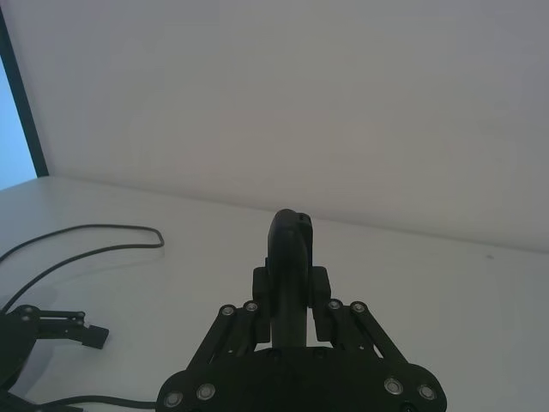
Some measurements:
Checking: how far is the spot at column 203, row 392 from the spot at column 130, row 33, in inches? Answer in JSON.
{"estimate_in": 23.0}

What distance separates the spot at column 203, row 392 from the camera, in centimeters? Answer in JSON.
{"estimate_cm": 9.7}

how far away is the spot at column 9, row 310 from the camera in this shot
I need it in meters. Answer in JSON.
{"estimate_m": 0.355}

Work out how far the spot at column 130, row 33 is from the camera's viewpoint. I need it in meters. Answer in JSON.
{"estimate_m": 0.533}

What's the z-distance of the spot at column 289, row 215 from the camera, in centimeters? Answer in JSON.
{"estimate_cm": 15.8}

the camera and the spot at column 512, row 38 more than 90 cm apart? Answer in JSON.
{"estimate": false}

